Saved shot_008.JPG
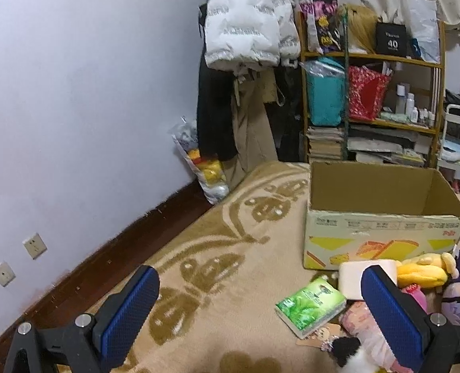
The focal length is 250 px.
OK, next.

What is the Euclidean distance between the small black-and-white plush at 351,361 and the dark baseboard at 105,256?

Roughly 44.6 inches.

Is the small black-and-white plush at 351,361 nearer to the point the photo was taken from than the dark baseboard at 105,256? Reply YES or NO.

YES

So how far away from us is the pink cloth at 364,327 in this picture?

The pink cloth at 364,327 sits about 8.2 inches away.

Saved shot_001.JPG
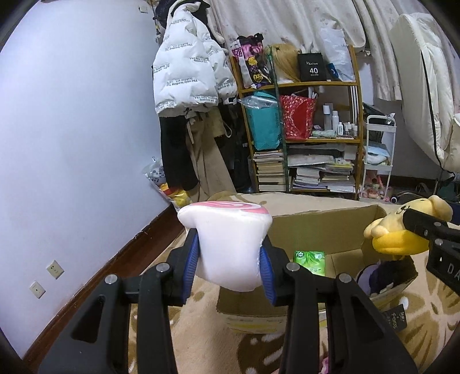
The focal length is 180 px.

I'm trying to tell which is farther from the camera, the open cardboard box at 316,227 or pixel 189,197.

Pixel 189,197 sits farther back.

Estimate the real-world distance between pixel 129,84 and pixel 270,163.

~41.2 inches

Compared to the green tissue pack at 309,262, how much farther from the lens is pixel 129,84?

Roughly 25.1 inches.

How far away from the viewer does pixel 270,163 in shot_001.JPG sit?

I'd say 40.2 inches.

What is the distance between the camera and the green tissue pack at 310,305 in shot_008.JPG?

Its depth is about 10.1 inches.

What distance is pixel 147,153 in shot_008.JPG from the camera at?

The depth is 46.1 inches.

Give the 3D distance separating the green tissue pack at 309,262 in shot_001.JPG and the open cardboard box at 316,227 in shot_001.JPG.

Looks like 2.3 inches.

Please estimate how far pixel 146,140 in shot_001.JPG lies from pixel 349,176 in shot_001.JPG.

Straight line: 52.4 inches.

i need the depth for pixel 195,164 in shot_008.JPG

The depth is 48.8 inches.

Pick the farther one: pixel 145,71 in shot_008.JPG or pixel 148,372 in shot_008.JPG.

I think pixel 145,71 in shot_008.JPG.

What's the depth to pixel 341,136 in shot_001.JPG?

Roughly 32.9 inches.

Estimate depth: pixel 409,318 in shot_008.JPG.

About 2.1 inches.

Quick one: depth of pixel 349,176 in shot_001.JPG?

Depth: 36.4 inches.

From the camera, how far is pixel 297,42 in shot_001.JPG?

About 29.4 inches.

